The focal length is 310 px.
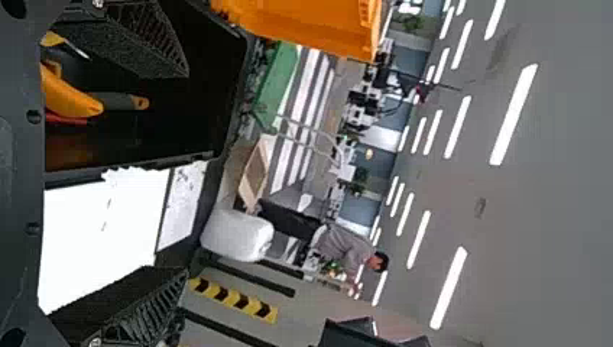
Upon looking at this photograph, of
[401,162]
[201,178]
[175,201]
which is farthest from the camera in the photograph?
[401,162]

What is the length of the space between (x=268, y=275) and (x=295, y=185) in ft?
10.81

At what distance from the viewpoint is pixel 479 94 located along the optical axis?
219.08 inches

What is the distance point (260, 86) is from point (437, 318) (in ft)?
12.40

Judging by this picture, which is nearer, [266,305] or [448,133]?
[266,305]

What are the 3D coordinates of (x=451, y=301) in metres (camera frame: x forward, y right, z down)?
(3.942, 1.837, 1.641)

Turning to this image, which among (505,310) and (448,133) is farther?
(448,133)

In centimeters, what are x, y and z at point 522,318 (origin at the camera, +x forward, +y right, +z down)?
(253.0, 176.0, 119.8)

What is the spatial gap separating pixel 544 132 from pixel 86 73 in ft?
12.61

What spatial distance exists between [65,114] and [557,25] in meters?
4.83

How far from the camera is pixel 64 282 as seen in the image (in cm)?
44.0

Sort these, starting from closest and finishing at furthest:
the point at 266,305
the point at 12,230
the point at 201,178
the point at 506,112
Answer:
the point at 12,230 < the point at 201,178 < the point at 266,305 < the point at 506,112

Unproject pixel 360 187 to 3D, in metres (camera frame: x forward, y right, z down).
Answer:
(12.375, 2.128, 0.598)

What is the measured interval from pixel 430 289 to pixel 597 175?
3187 millimetres

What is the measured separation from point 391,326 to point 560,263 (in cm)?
139.9

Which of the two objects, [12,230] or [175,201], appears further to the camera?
[175,201]

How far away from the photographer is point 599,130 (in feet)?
7.80

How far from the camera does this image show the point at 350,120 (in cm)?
925.7

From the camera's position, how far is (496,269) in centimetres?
317.4

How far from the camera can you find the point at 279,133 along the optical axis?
9.510 feet

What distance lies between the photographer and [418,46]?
1266.3 centimetres

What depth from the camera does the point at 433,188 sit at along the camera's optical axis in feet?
21.84

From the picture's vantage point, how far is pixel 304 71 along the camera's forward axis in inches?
164.64
